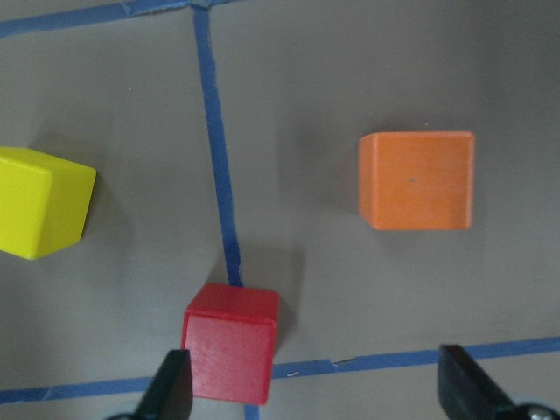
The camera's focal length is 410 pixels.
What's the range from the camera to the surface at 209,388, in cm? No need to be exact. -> 22 centimeters
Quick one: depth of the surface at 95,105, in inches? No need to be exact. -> 10 inches
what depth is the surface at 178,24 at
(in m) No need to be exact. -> 0.24 meters
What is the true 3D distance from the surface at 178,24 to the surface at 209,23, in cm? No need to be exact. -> 2 centimeters
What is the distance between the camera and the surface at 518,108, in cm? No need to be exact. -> 24 centimeters
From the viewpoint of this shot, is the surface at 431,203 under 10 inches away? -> yes
